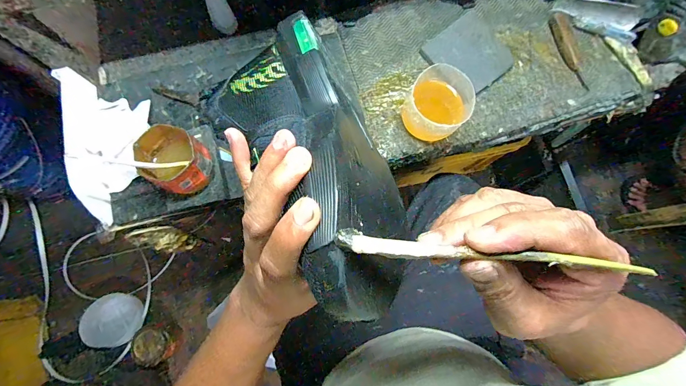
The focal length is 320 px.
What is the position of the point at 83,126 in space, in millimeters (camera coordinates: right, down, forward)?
(-382, -98, 475)

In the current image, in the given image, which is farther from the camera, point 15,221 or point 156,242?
point 15,221

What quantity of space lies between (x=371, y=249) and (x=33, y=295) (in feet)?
4.402

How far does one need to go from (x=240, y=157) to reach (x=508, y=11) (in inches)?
22.78

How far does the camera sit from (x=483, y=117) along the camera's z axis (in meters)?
0.521

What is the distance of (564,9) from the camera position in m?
0.559

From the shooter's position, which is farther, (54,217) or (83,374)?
(54,217)

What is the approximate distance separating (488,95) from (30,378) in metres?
1.376

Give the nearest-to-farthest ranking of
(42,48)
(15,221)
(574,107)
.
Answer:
(42,48), (574,107), (15,221)

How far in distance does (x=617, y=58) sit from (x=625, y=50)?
0.021m

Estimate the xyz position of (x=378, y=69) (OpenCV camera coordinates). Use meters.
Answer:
(0.059, -0.206, 0.539)

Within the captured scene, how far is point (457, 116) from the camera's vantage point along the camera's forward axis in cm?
48.4

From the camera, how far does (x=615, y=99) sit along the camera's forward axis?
541 mm

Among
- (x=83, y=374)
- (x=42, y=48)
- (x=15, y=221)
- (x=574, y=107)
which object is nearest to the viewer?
(x=42, y=48)

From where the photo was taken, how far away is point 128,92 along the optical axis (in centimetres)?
52.8

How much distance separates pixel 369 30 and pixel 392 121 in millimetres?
170

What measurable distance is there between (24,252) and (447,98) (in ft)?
4.422

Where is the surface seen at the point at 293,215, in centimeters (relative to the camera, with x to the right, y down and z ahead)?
(-2.5, 1.1, 16.3)

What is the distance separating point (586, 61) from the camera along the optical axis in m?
0.548

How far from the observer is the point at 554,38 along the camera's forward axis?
21.85 inches

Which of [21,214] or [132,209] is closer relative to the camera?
[132,209]

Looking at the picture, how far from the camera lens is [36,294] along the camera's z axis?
1.023 metres

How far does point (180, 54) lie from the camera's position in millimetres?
561
